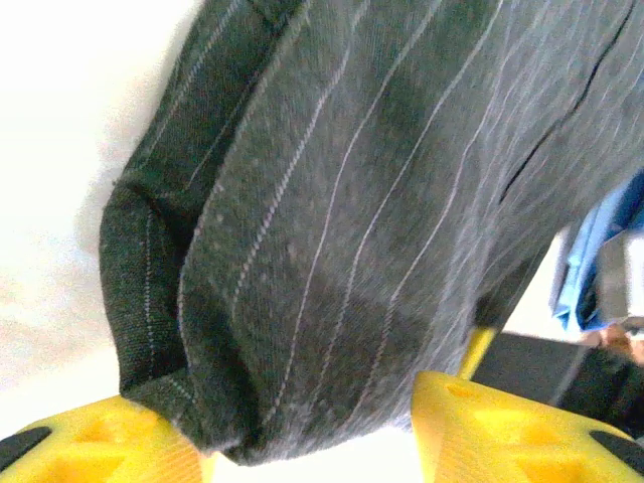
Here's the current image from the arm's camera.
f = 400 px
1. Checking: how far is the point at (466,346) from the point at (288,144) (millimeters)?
133
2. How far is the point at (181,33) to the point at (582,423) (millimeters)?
118
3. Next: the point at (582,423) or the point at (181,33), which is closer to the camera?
point at (582,423)
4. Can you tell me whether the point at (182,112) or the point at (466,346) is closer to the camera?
point at (182,112)
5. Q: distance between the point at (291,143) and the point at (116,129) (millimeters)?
46
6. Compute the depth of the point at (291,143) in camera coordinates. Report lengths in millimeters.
78
